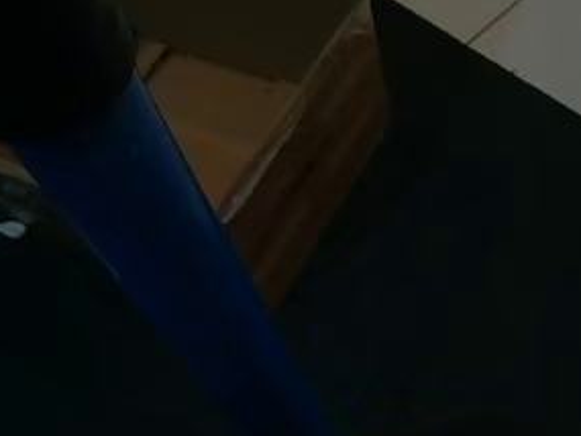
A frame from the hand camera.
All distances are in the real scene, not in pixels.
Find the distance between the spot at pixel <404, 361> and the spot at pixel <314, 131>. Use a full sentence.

Going straight from the spot at pixel <404, 361> to the spot at pixel <314, 131> covers 219 millimeters.

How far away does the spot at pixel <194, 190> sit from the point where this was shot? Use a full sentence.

In this image, the depth of the spot at pixel <194, 190> is roughly 100 millimeters.

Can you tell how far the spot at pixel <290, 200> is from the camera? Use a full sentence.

Seen from the camera, the spot at pixel <290, 200> lies at a depth of 735 millimeters.

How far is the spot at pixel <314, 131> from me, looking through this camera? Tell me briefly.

The spot at pixel <314, 131> sits 726 millimeters from the camera.

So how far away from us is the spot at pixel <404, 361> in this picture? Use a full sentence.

The camera sees the spot at pixel <404, 361> at a depth of 728 millimeters.

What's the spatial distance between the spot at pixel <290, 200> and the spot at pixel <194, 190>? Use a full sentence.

A string stretched from the spot at pixel <290, 200> to the spot at pixel <194, 190> would measure 636 millimeters.

